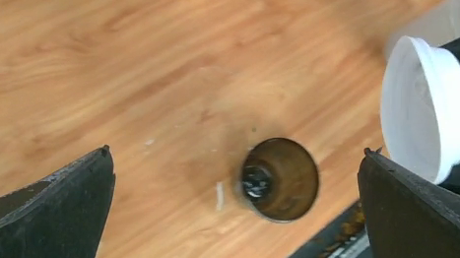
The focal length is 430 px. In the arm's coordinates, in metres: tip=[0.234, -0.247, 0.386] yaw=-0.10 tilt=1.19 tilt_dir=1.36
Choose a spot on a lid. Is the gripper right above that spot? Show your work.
Lid: at (425, 99)
Where the gripper would land: (153, 209)
Error right in the image ≈ 0.121 m
Error up in the image ≈ 0.046 m
Image right, in the arm's axes = (cos(yaw), sin(yaw)) = (cos(-0.10), sin(-0.10)) = (0.995, -0.100)
Image up, in the arm's axes = (-sin(yaw), cos(yaw)) = (0.100, 0.995)
Move = error right × image right + error up × image up = 0.121 × (0.995, -0.100) + 0.046 × (0.100, 0.995) = (0.125, 0.034) m
Goal = tip + move = (0.234, -0.247) + (0.125, 0.034) = (0.359, -0.213) m
Length of the move = √(0.125² + 0.034²) = 0.130 m
Lined up (within 0.02 m)? 0.130 ≥ 0.02, so no
